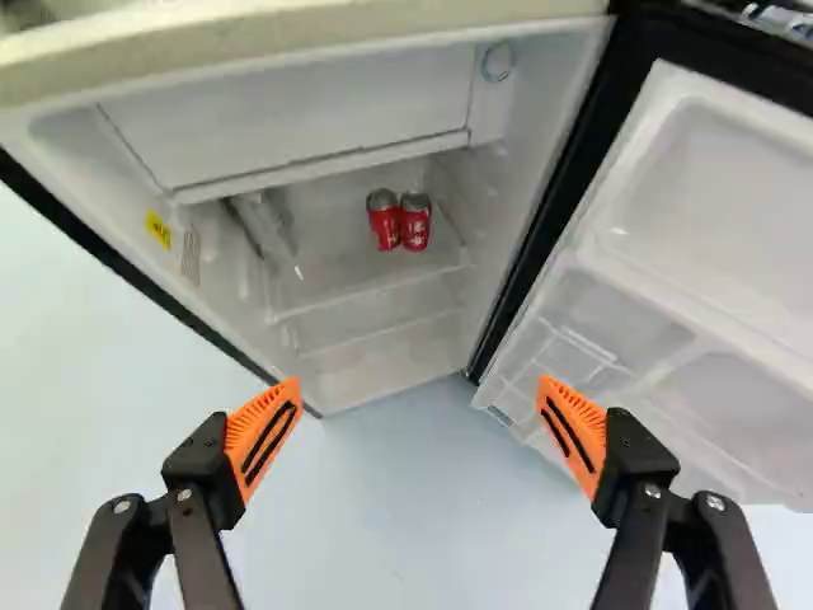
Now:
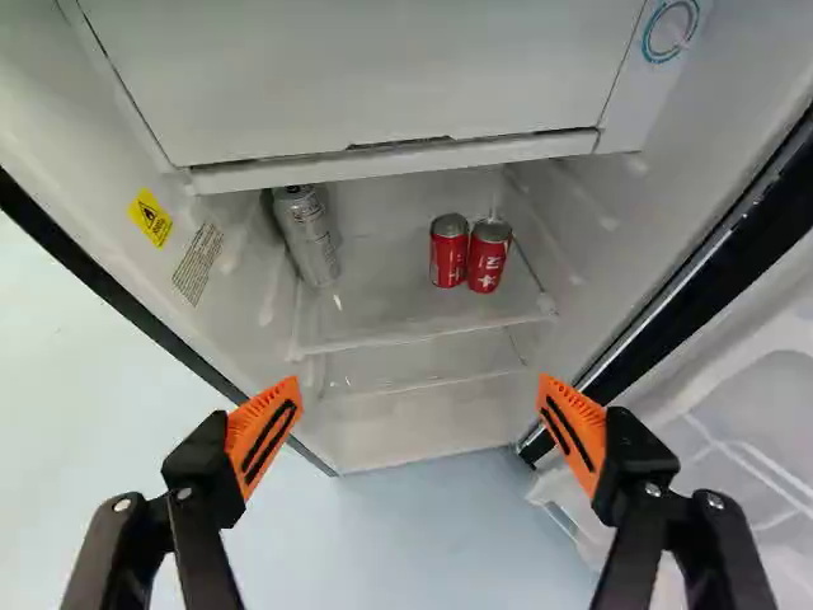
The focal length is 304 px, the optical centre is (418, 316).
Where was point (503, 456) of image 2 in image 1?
[455, 380]
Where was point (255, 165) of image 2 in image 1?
[220, 181]
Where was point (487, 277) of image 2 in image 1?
[417, 238]
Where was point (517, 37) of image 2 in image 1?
[394, 81]
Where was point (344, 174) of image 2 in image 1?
[287, 180]
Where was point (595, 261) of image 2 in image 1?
[489, 219]
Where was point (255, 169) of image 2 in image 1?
[220, 183]
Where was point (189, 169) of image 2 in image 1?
[173, 189]
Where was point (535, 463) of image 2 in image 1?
[479, 380]
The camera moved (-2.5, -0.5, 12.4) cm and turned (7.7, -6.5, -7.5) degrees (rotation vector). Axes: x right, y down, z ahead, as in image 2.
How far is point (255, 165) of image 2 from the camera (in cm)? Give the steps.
Same point in image 1: (220, 181)
Lens distortion: small
Without the rotation = (220, 181) rotated by (-7.7, 6.5, 7.5) degrees = (289, 214)
Disparity in y = 214 - 165 = 49 px
Pixels from centre = 214 - 316 = -102 px
Depth = (focal length · move down - pixels from centre · move ahead) / disparity = (304 · (-0.5) - (-102) · 12.4) / 49 = (-152 - (-1264.8)) / 49 = 1112.8 / 49 = 22.7 cm
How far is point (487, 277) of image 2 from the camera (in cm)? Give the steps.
Same point in image 1: (417, 238)
Lens distortion: small
Without the rotation = (417, 238) rotated by (-7.7, 6.5, 7.5) degrees = (459, 283)
Disparity in x = 459 - 487 = -28 px
Pixels from centre = 459 - 418 = 41 px
Depth = (focal length · move right - pixels from centre · move ahead) / disparity = (304 · (-2.5) - 41 · 12.4) / (-28) = (-760 - 508.4) / (-28) = -1268.4 / (-28) = 45.3 cm
